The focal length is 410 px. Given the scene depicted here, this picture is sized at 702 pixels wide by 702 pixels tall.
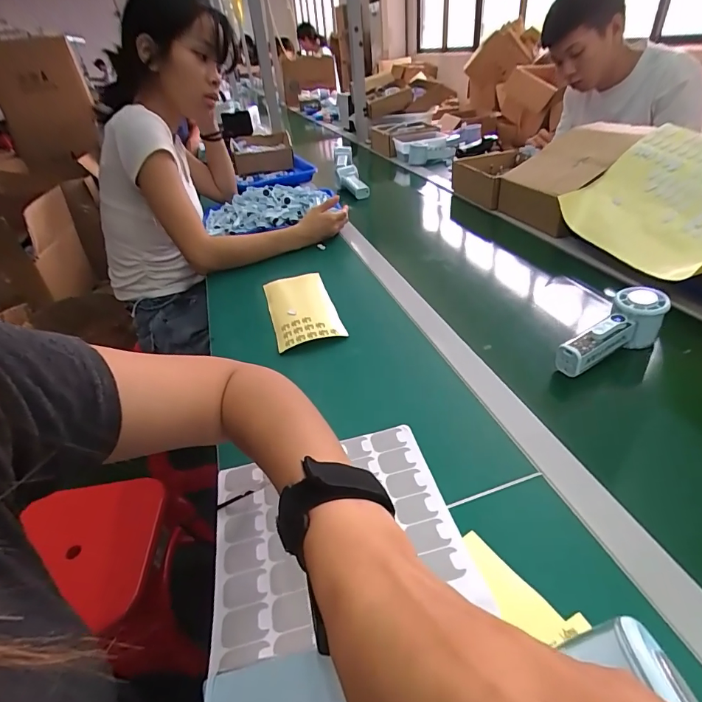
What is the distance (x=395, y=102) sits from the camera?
1648 mm

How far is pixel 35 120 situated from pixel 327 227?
564 millimetres

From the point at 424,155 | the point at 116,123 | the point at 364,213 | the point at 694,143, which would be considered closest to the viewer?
the point at 694,143

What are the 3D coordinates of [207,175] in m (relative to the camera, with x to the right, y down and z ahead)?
(-0.383, -0.469, 1.098)

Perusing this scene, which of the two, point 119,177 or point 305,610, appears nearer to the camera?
point 305,610

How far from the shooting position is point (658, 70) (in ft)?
3.571

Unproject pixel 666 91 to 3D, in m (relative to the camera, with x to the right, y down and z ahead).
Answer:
(0.824, -0.678, 1.076)

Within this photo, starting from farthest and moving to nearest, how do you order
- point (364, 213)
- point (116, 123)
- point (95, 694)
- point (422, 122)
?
point (422, 122) → point (364, 213) → point (116, 123) → point (95, 694)

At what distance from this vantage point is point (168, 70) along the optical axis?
0.829m

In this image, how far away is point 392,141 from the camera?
4.517 ft

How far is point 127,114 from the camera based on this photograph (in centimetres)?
75.7

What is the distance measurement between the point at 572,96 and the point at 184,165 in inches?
47.81

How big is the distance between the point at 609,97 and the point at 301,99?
1.665 m

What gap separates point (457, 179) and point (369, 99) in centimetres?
78.4

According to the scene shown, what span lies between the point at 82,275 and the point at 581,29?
1.522 meters

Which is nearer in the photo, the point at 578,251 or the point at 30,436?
the point at 30,436

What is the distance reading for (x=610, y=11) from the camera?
47.55 inches

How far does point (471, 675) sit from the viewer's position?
4.62 inches

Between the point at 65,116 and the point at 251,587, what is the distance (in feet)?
2.827

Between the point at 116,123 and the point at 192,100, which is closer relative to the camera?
the point at 116,123

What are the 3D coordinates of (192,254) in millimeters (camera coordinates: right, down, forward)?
(-309, -188, 804)

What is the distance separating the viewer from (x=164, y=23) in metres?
0.762

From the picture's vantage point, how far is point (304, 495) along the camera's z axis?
219 millimetres
